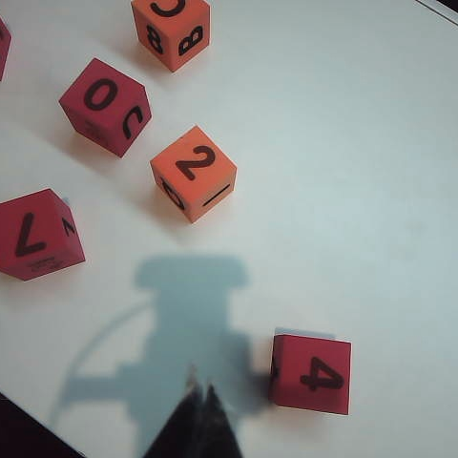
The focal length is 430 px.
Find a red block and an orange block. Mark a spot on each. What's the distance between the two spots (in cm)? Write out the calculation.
Red block: pixel (32, 234), depth ≈ 32.4 cm
Orange block: pixel (194, 172), depth ≈ 34.9 cm
Difference across the image ≈ 12.7 cm
Depth difference = 34.9 − 32.4 = 2.5 cm
Total distance = √(difference across the image² + depth difference²) = √(12.7² + 2.5²) = 12.9 cm
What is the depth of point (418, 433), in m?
0.36
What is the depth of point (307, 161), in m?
0.42
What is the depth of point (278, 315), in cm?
37.3
